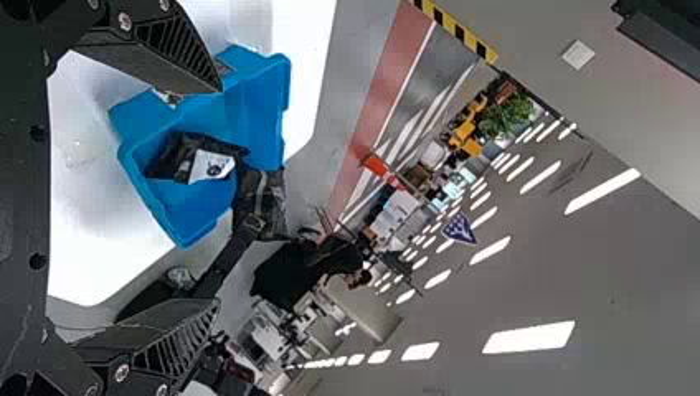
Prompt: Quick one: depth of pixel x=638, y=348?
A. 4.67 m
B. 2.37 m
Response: B

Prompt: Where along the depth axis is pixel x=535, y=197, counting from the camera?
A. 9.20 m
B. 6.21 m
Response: B

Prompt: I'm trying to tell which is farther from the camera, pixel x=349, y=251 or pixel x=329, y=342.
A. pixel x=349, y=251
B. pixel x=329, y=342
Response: B

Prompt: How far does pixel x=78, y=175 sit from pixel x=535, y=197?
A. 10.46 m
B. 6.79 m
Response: B

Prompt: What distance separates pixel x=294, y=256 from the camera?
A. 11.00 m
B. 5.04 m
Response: B

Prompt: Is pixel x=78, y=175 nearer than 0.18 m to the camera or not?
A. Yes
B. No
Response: B

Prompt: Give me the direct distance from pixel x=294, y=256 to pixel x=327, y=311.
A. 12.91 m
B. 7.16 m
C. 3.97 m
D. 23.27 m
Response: C

